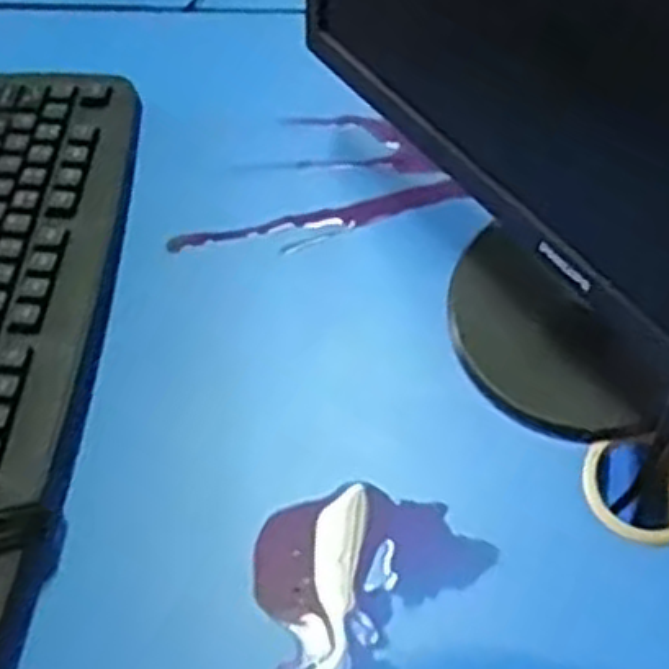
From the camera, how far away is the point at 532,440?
0.604 m

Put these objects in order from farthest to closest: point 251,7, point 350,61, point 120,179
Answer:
point 251,7
point 120,179
point 350,61

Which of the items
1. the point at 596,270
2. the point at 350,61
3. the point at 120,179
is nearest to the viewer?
the point at 596,270

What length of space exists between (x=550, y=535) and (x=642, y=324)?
0.125 m

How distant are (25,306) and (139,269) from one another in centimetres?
7.2

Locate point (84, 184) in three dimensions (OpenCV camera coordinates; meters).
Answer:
(-0.161, -0.098, 0.696)

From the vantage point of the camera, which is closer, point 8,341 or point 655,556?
point 655,556

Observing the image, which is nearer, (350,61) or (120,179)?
(350,61)

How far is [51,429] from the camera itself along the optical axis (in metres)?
0.616

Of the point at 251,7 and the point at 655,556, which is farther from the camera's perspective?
the point at 251,7

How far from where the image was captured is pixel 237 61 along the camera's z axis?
771mm

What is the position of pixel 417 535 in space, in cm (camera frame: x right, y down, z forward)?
(4.5, 10.7, 58.8)

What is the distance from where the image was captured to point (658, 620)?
571 millimetres

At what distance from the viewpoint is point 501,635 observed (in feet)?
1.883

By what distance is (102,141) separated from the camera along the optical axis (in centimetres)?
71.4

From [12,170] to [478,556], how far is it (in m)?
0.384

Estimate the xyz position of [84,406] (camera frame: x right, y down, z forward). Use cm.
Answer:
(-14.3, 4.0, 63.0)

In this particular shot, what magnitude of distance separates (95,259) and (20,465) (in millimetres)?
140

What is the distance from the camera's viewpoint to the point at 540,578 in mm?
583

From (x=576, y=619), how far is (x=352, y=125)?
1.178 ft

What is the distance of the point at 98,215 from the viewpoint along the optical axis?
0.689 metres

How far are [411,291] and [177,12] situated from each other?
1.010 ft

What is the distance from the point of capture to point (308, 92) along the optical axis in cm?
75.7
